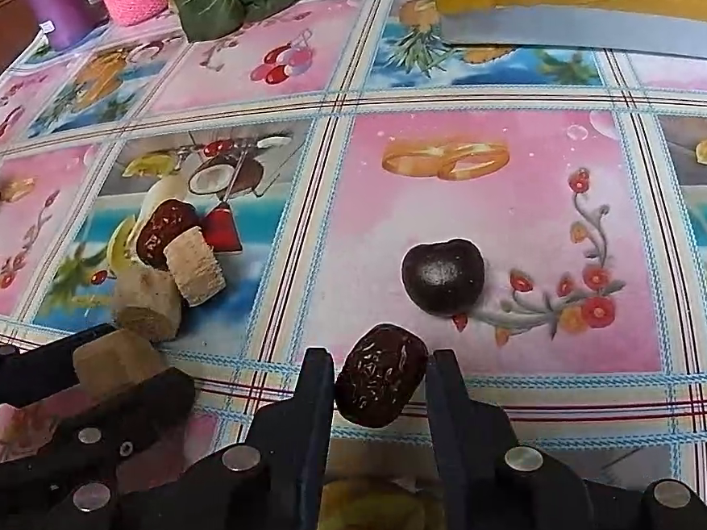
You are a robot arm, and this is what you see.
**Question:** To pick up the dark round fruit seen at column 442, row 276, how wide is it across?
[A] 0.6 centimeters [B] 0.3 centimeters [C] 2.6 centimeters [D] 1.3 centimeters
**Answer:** C

